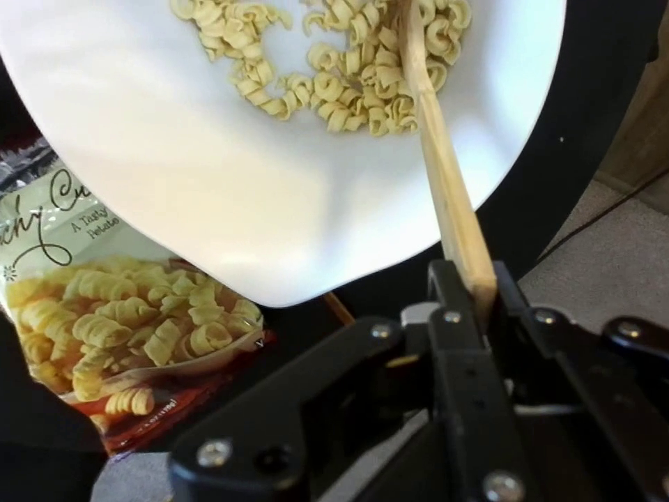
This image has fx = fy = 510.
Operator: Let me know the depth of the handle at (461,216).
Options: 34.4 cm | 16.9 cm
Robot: 16.9 cm
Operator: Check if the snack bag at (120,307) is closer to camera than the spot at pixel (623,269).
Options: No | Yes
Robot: Yes
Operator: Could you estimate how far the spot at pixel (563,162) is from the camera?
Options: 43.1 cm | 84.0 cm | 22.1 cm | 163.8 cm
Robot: 43.1 cm
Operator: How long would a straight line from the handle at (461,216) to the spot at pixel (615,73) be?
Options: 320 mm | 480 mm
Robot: 320 mm
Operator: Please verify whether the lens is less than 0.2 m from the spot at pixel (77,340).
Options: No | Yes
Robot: No
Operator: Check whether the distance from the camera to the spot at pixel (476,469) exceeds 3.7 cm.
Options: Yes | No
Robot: Yes
